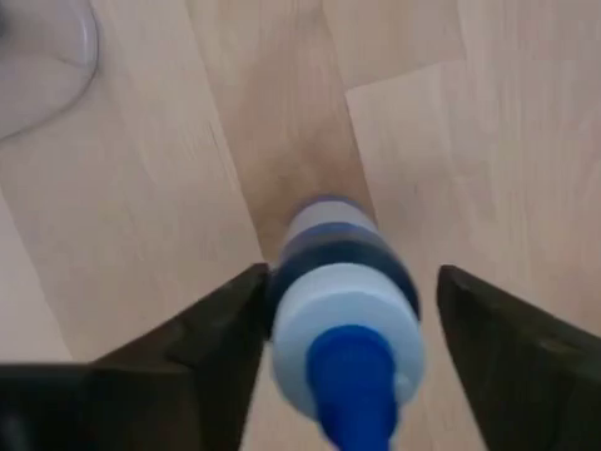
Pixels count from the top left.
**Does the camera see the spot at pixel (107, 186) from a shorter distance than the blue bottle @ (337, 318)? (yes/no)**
No.

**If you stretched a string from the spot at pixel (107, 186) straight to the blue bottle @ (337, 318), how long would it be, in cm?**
12.8 cm.

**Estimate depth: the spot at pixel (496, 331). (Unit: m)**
0.077 m.

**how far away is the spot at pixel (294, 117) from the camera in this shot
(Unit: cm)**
15.2 cm.

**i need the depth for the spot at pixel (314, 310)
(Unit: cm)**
6.6 cm.

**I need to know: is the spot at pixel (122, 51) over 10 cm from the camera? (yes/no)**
Yes.

